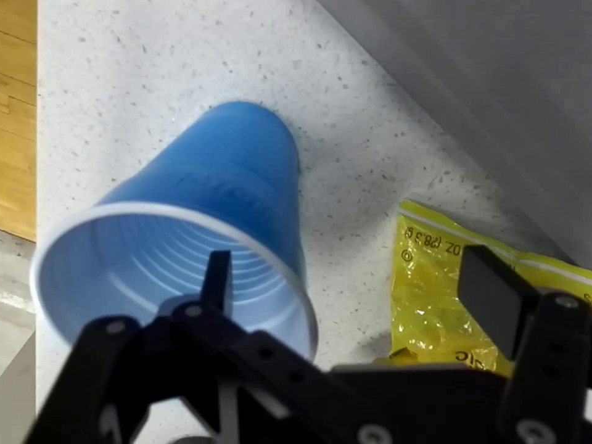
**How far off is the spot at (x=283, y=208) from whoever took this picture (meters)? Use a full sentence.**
The spot at (x=283, y=208) has a depth from the camera of 0.152 meters.

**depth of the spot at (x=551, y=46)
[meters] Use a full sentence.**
Seen from the camera, the spot at (x=551, y=46) lies at a depth of 0.189 meters.

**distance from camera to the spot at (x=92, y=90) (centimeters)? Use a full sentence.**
The spot at (x=92, y=90) lies at roughly 22.4 centimeters from the camera.

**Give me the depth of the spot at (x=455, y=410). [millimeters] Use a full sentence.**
From the viewpoint of this photo, the spot at (x=455, y=410) is 85 millimeters away.

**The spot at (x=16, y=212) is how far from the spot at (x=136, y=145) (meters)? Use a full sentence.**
Going straight from the spot at (x=136, y=145) to the spot at (x=16, y=212) covers 1.447 meters.

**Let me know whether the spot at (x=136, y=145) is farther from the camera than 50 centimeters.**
no

